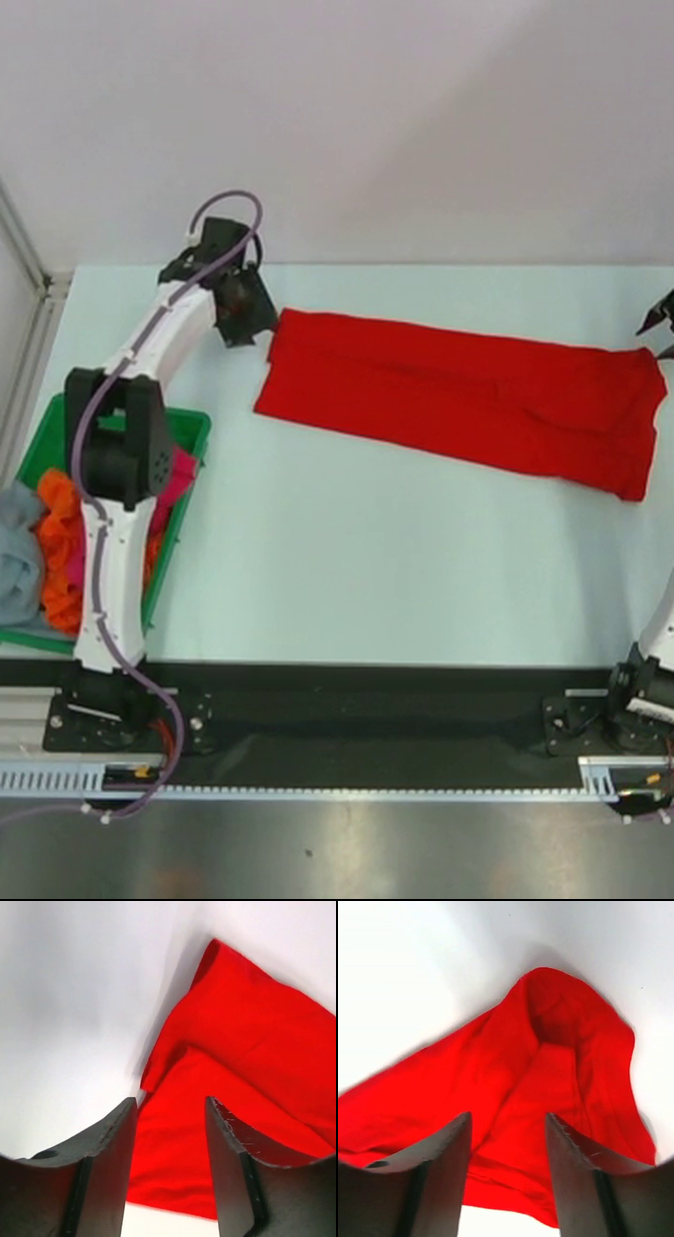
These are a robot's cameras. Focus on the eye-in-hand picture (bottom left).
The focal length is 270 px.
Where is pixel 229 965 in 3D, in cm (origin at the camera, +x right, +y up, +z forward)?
(4.3, 7.3, 18.9)

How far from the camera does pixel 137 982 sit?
0.619ft

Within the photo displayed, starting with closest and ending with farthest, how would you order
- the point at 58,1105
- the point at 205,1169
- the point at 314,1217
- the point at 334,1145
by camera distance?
the point at 314,1217, the point at 58,1105, the point at 205,1169, the point at 334,1145

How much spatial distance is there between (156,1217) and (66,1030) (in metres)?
0.188

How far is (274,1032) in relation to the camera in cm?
22.8

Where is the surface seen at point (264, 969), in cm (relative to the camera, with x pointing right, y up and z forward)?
(7.7, 8.1, 21.8)

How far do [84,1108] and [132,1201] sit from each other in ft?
0.316

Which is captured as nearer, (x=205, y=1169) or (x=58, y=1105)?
(x=58, y=1105)

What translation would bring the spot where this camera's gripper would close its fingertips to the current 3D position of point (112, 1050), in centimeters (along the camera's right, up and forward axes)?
(-4.0, 3.1, 4.7)

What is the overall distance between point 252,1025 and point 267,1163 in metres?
0.173

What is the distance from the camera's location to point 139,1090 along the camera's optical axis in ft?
0.695

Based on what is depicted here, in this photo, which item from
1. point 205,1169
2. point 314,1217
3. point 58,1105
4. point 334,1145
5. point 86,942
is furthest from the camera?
point 334,1145

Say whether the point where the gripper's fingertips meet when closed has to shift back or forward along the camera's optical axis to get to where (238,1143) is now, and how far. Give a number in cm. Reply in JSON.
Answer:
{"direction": "back", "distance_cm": 6.5}

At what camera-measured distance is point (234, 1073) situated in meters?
0.228

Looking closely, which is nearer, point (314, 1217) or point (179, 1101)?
point (314, 1217)

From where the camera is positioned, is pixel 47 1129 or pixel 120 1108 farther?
pixel 47 1129

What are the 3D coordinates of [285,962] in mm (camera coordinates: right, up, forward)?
(97, 88, 223)

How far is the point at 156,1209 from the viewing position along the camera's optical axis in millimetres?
251

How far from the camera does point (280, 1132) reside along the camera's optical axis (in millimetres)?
266

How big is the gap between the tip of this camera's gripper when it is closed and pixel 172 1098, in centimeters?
6.7

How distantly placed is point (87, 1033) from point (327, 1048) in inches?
8.47

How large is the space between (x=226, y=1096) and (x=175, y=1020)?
0.082 meters

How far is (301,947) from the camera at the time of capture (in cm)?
22.3

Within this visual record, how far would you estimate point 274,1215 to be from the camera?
5.8cm

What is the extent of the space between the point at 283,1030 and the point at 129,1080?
5.31 inches

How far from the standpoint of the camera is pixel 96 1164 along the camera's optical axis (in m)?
0.074

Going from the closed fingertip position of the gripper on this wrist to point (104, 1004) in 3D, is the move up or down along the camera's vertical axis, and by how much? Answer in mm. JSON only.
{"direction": "up", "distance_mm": 61}
